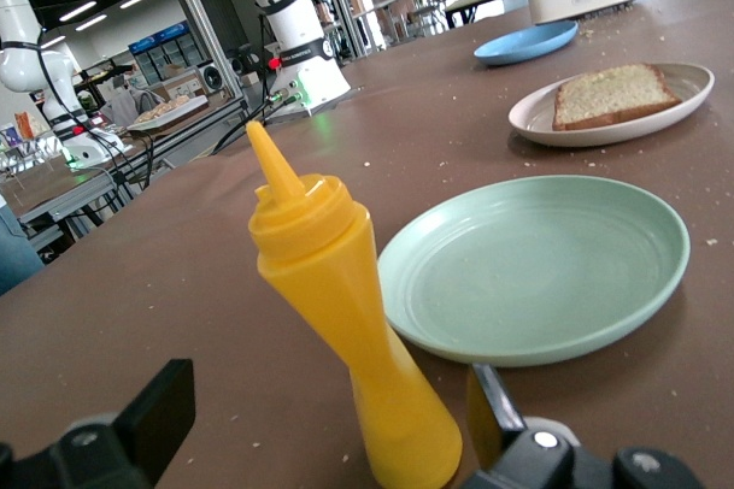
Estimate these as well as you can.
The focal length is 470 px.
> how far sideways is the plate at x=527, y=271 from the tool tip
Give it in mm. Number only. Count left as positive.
-123
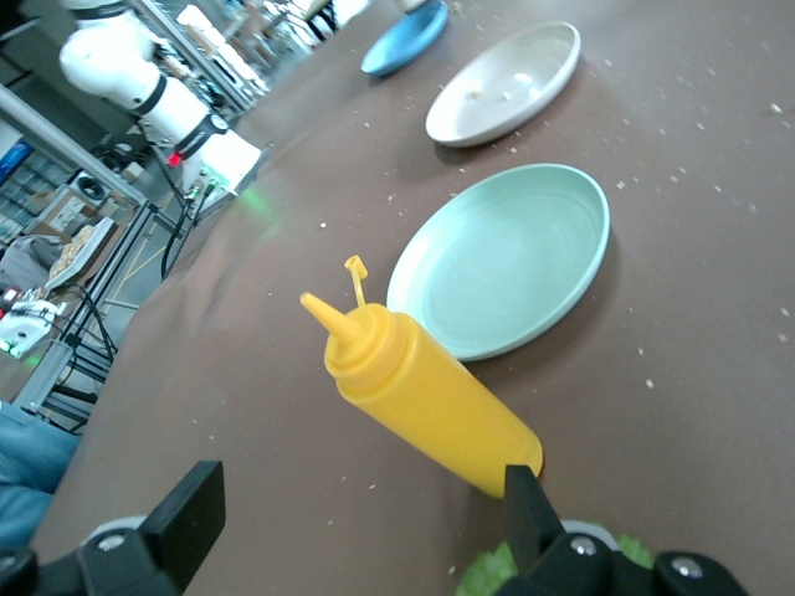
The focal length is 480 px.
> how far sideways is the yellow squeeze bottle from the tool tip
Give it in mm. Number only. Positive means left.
-8
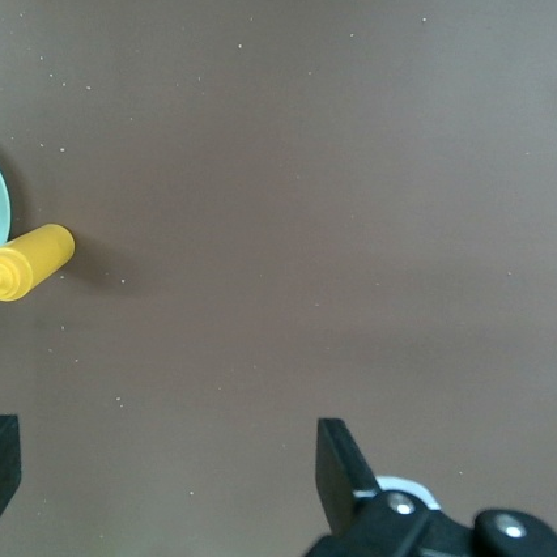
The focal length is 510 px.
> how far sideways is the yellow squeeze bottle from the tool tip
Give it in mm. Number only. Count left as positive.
148
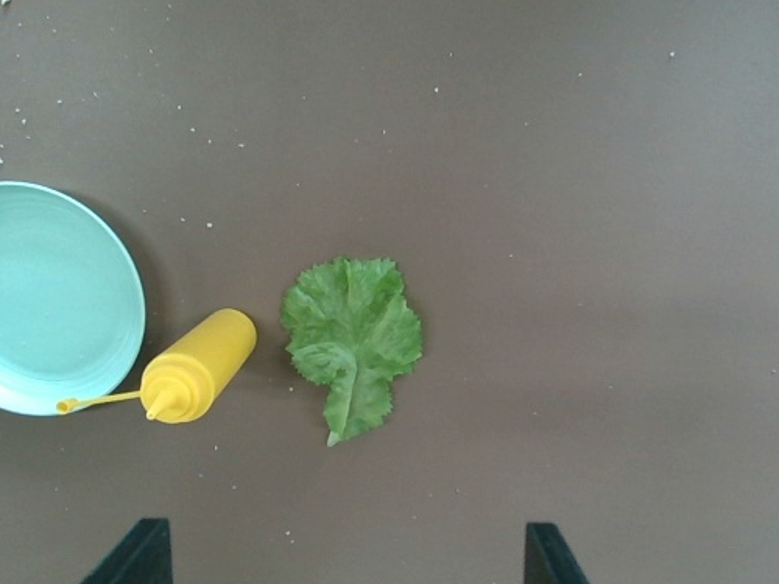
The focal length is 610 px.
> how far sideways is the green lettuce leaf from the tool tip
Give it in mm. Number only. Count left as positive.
23
